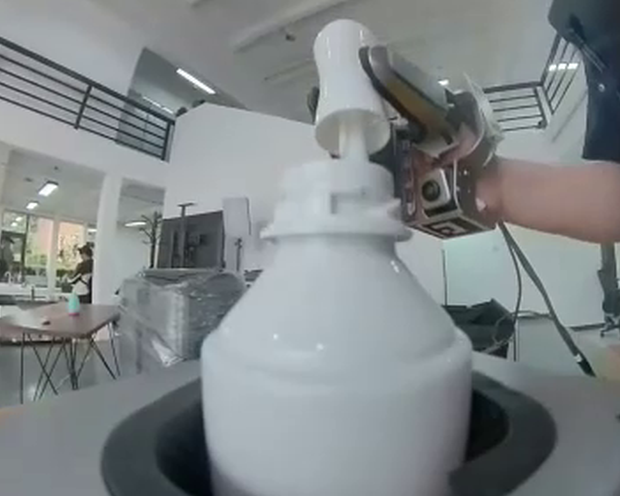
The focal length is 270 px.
How much distance separates the camera from pixel (x=431, y=274)? Measure in cm. Roughly is fine. Write numbers in words. -> two hundred eighty-three centimetres
Determine whether pixel (x=433, y=50) is positioned at a distance of less than 470 centimetres from the camera. -> nope
In terms of depth, which comes first from the camera: pixel (x=249, y=172) or pixel (x=128, y=293)? -> pixel (x=128, y=293)
For pixel (x=241, y=76) and pixel (x=113, y=71), how much farther from the camera is the first? Measure in cm. Roughly is fine. Write numbers in words. -> two hundred ninety-nine centimetres
What distance is pixel (x=195, y=300) from the camera at? Measure in cm. Roughly is fine. Write numbers in words. -> one hundred sixty-five centimetres
Calculate the distance from pixel (x=195, y=300) to pixel (x=433, y=50). Measure in cm. Roughly is fine. Write numbers in words. -> nine hundred thirteen centimetres
Next, the distance between pixel (x=249, y=172) and pixel (x=113, y=71). Measure in cm. Roughly is fine. Write numbers in words. -> four hundred fifteen centimetres
